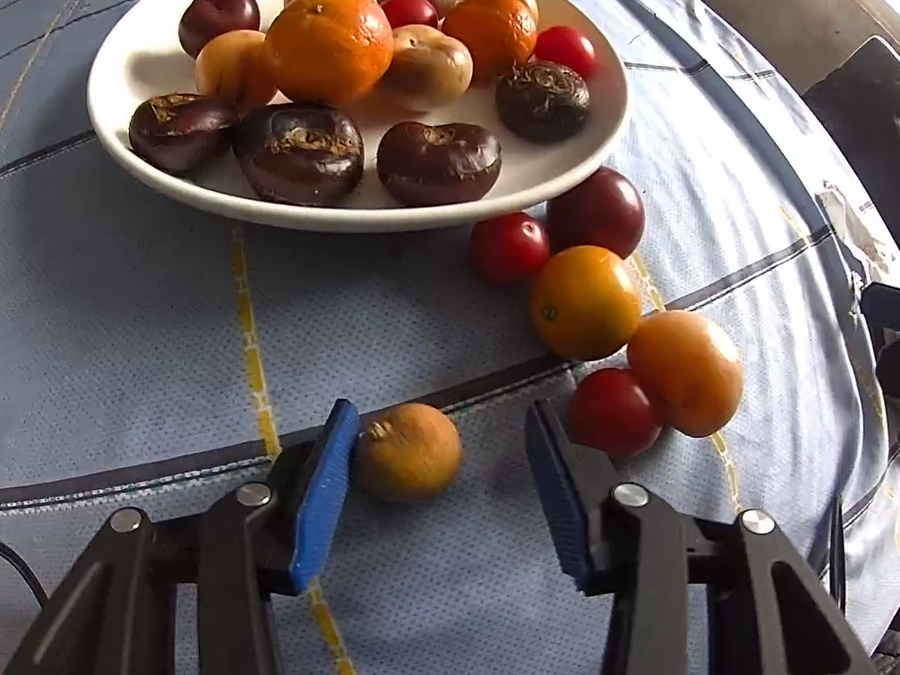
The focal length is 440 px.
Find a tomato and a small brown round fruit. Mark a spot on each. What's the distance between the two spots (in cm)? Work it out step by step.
Tomato: pixel (509, 248), depth ≈ 14.3 cm
Small brown round fruit: pixel (448, 163), depth ≈ 12.9 cm
Offset across the image ≈ 3.1 cm
Depth offset = 14.3 − 12.9 = 1.4 cm
Total distance = √(offset across the image² + depth offset²) = √(3.1² + 1.4²) = 3.4 cm
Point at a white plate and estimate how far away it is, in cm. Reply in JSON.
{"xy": [141, 59], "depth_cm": 15.3}
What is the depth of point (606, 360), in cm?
15.5
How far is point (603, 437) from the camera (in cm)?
12.4
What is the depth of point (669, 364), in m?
0.123
